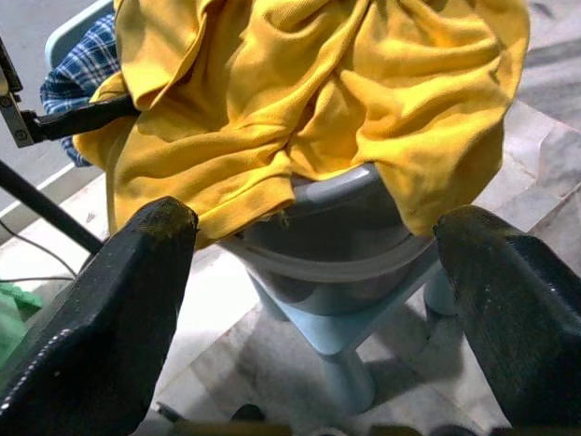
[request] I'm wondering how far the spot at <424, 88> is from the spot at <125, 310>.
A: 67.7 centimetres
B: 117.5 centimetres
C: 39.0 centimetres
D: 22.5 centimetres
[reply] D
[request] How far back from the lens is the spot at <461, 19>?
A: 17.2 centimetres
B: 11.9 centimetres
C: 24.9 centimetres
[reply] C
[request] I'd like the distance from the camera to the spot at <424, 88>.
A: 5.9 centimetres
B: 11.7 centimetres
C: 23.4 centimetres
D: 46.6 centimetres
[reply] C
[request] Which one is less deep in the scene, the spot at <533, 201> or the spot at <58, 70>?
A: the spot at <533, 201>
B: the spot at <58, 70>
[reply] B
